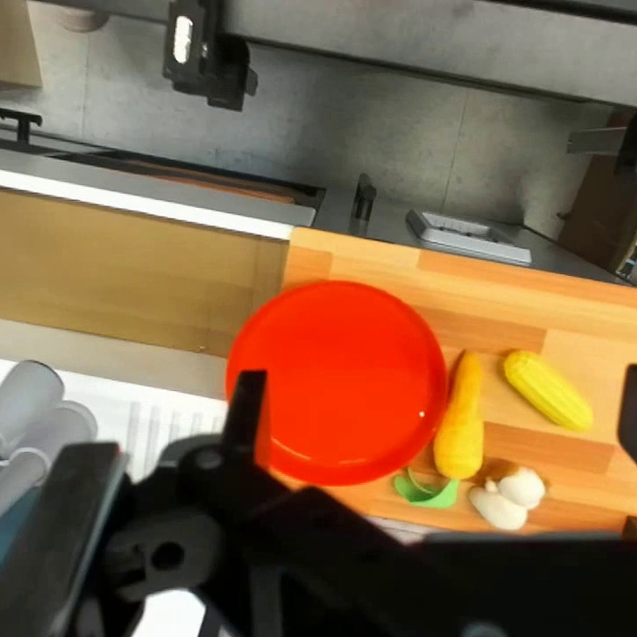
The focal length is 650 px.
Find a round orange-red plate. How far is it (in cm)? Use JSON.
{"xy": [339, 380], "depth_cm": 56.3}
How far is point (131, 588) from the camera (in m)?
0.110
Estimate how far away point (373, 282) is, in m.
0.549
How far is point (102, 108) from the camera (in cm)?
112.1
